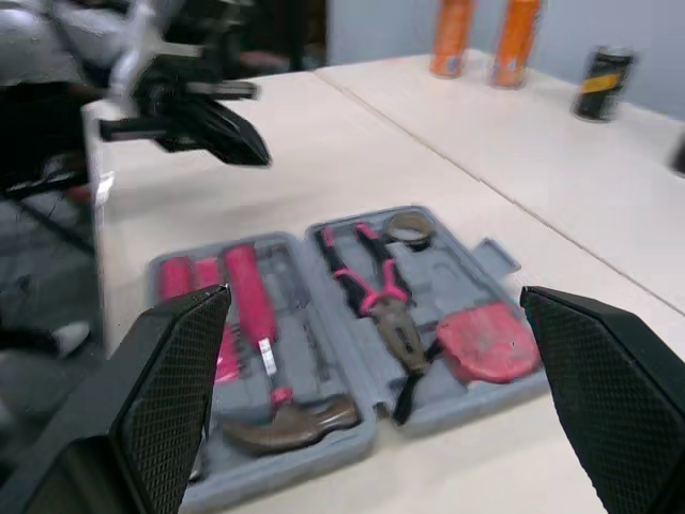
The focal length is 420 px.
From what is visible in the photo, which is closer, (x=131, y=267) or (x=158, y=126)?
(x=158, y=126)

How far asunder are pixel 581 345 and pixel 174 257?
1.017 feet

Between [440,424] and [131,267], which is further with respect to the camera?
[131,267]

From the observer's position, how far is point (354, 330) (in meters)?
0.274

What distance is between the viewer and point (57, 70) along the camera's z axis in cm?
31.4

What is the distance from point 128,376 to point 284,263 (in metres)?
0.271

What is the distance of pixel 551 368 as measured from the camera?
0.299 ft

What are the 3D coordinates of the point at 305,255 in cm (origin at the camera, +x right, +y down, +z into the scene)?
(-3.1, -0.4, 33.2)

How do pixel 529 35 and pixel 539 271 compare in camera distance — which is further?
pixel 529 35

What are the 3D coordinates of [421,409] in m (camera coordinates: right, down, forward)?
(0.042, 0.083, 0.233)

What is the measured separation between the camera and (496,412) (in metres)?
0.247

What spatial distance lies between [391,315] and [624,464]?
8.55 inches

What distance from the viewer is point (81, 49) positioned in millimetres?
293

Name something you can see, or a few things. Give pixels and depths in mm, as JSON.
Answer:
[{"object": "case", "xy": [471, 254], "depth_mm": 330}]

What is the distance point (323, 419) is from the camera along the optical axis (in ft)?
0.751

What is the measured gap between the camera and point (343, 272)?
0.316 metres

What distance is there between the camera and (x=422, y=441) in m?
0.234

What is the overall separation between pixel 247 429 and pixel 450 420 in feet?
0.366
